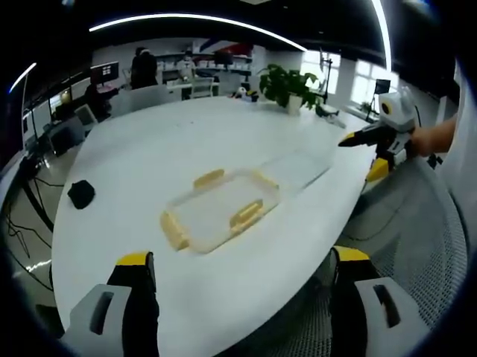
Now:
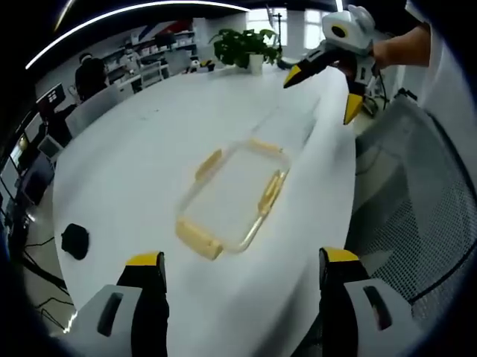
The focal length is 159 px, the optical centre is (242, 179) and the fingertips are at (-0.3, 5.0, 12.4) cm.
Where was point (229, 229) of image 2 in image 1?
[202, 233]
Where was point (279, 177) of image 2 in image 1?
[260, 206]
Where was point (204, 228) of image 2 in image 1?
[183, 225]
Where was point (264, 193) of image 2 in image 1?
[239, 213]
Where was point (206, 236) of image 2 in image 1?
[180, 230]
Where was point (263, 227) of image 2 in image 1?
[232, 241]
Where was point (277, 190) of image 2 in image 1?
[256, 217]
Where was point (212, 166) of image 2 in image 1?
[212, 182]
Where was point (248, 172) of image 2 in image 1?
[240, 195]
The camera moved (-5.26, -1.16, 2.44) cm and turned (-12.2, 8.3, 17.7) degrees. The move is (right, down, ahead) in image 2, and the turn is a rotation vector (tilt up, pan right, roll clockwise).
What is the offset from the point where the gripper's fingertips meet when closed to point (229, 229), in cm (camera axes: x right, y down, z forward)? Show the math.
In image 1: (202, 233)
Lens distortion: small
With the camera's turn undone = (202, 233) rotated by (12.2, -8.3, -17.7) degrees = (193, 212)
Disparity in x = 193 - 229 = -36 px
Pixels from centre = 193 - 242 = -49 px
Depth = (focal length * move right - pixels from centre * move ahead) / disparity = (159 * (-5.26) - (-49) * 2.44) / (-36) = (-836.34 - (-119.56)) / (-36) = -716.78 / (-36) = 19.9 cm
Right of the camera ≈ -1.6 cm
Down from the camera ≈ 6.5 cm
From the fingertips = (right, down, depth) - fingertips = (-1.6, 6.5, 19.9) - (-0.3, 5.0, 12.4) = (-1.3, 1.5, 7.5) cm
Between the fingers? no
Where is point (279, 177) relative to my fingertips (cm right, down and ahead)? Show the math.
In image 1: (260, 206)
Lens distortion: small
With the camera's turn undone = (260, 206) rotated by (12.2, -8.3, -17.7) degrees = (239, 169)
Disparity in x = 239 - 279 = -40 px
Pixels from centre = 239 - 242 = -3 px
Depth = (focal length * move right - pixels from centre * move ahead) / disparity = (159 * (-5.26) - (-3) * 2.44) / (-40) = (-836.34 - (-7.32)) / (-40) = -829.02 / (-40) = 20.7 cm
Right of the camera = (x - centre x) * depth / focal length = (279 - 242) * 20.7 / 159 = 4.8 cm
Down from the camera = (y - centre y) * depth / focal length = (177 - 179) * 20.7 / 159 = -0.3 cm
From the fingertips = (right, down, depth) - fingertips = (4.8, -0.3, 20.7) - (-0.3, 5.0, 12.4) = (5.1, -5.3, 8.3) cm
Between the fingers? no
